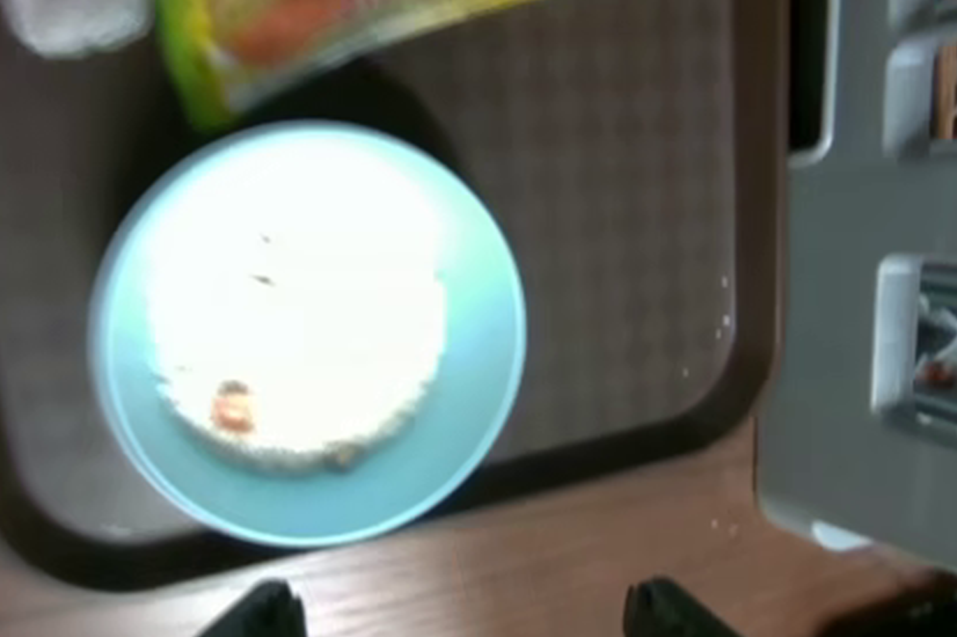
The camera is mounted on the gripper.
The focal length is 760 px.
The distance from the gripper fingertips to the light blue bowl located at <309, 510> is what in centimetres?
14.8 centimeters
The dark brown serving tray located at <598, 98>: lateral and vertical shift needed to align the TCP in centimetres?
right: 5.2 centimeters, up: 3.5 centimeters
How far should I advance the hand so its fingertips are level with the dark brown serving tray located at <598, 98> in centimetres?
21.8 centimeters
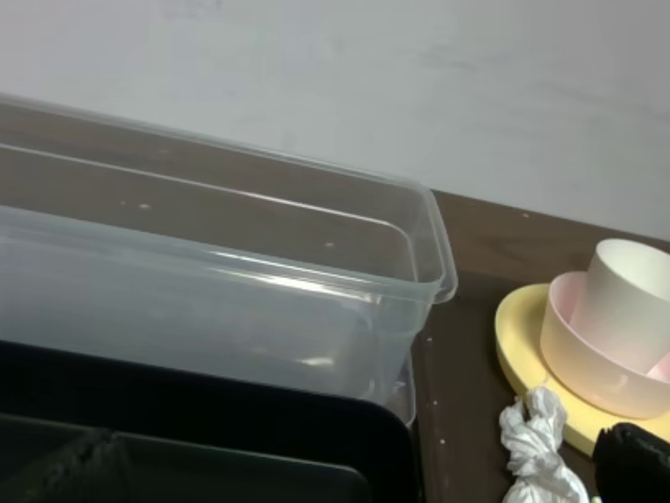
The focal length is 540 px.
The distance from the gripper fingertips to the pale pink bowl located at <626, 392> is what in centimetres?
29.6 centimeters
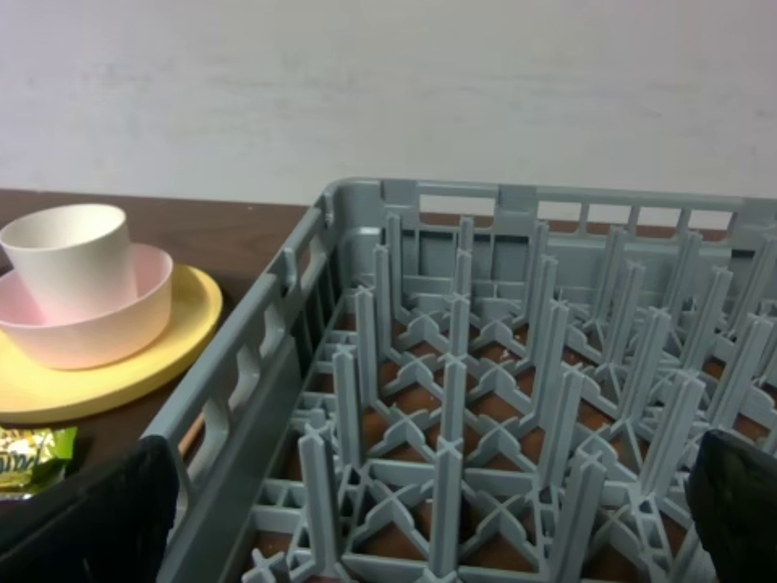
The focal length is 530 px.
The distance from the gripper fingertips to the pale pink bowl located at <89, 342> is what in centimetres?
32.9 centimeters
